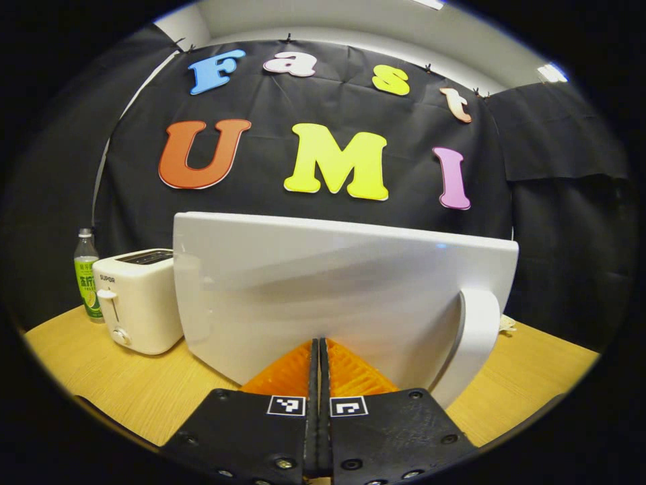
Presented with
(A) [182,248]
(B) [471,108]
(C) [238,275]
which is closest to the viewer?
(C) [238,275]

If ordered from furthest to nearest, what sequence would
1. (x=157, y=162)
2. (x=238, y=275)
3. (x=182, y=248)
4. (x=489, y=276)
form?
(x=157, y=162) > (x=182, y=248) > (x=238, y=275) > (x=489, y=276)

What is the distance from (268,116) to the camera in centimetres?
60.8

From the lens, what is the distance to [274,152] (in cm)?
61.6

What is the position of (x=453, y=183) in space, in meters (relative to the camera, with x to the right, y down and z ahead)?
(0.508, -0.263, 0.698)

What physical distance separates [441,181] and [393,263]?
752 millimetres

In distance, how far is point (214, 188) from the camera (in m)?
0.584

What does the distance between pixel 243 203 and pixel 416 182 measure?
58.8 centimetres

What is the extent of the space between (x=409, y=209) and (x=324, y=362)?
0.676 meters

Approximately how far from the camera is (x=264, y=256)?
162mm

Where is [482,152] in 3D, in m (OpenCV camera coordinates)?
(0.772, -0.501, 0.745)

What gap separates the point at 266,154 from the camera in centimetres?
61.2

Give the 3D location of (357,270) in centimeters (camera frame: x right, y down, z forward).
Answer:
(2.3, 2.1, 14.0)

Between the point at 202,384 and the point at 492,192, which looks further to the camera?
the point at 492,192

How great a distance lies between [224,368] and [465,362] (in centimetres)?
25.4

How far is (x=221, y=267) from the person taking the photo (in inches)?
7.08

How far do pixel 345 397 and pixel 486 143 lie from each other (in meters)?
1.260

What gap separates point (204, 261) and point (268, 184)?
48.1 centimetres

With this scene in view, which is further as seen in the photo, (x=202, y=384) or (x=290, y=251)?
(x=202, y=384)

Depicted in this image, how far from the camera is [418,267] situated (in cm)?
12.8

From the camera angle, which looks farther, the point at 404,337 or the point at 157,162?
the point at 157,162

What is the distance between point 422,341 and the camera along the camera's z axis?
4.99 inches

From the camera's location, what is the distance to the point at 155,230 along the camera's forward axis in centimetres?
54.9
